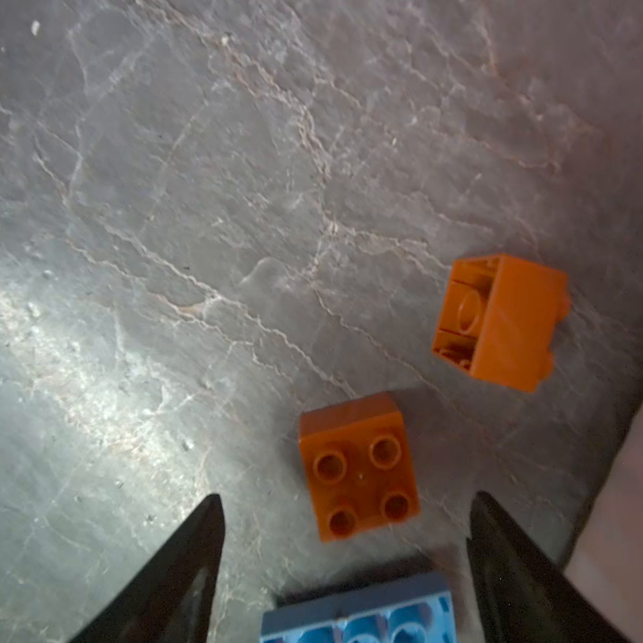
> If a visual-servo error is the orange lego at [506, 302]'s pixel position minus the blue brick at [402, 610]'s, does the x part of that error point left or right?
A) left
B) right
B)
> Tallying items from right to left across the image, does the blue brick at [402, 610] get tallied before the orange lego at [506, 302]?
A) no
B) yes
A)
